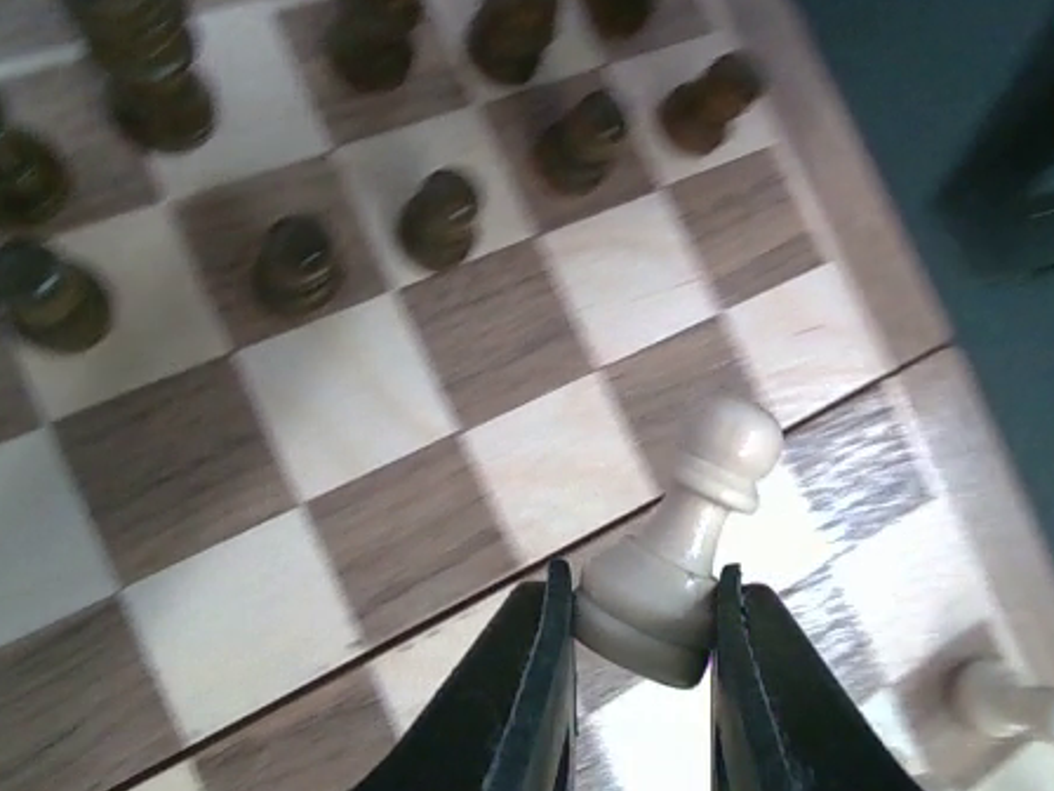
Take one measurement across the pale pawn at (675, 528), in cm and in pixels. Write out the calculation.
Physical size ≈ 2.7 cm
Endpoints: (626, 668), (721, 399)
Apparent size = √((721 − 626)² + (668 − 399)²) = 285 px
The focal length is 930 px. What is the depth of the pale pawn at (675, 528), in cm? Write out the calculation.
Depth = focal length × physical size ÷ apparent size = 930 × 2.7 ÷ 285 = 8.8 cm
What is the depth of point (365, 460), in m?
0.167
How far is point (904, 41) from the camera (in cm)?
26.2
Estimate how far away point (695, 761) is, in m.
0.179
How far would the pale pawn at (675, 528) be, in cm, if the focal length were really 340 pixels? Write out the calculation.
Depth = focal length × physical size ÷ apparent size = 340 × 2.7 ÷ 285 = 3.2 cm
